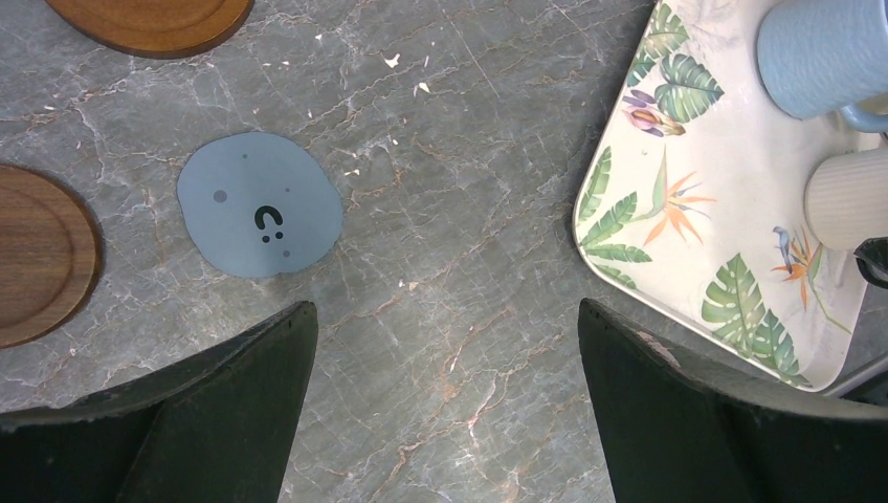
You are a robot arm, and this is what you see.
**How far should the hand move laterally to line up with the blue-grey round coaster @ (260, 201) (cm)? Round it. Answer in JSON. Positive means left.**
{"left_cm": 11}

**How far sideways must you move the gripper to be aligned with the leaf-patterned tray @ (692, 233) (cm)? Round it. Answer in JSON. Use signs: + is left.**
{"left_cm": -20}

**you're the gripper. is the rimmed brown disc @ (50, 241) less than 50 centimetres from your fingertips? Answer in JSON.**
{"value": true}

